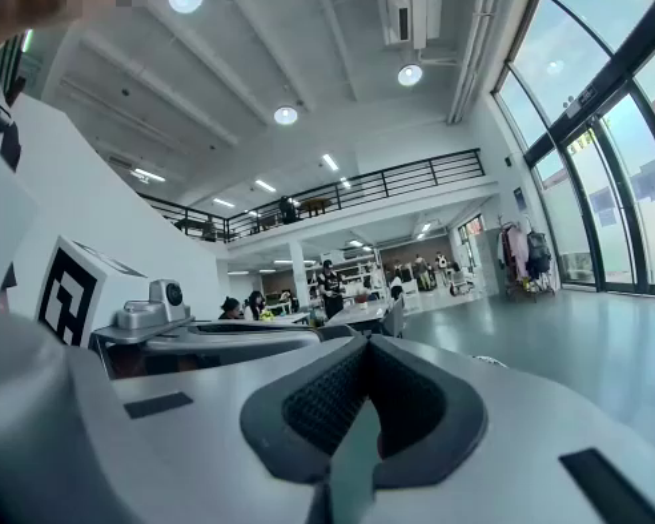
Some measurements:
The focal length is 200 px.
Q: Work out how far the spot at pixel (366, 166) is from the camera's viewpoint. Report lengths in m. No need to be exact. Tell me briefly.
A: About 4.9 m.
Q: Work out how far the spot at pixel (282, 212) is from the camera's viewpoint. Report lengths in m. No need to be exact. Tell me briefly.
A: About 5.8 m.
Q: Work out how far the spot at pixel (257, 142) is from the camera's viewpoint. Report lengths in m. No need to be exact. Tell me briefly.
A: About 5.7 m.
Q: Work out how far the spot at pixel (298, 101) is from the camera's viewpoint. Report lengths in m. No need to be exact. Tell me briefly.
A: About 4.5 m.
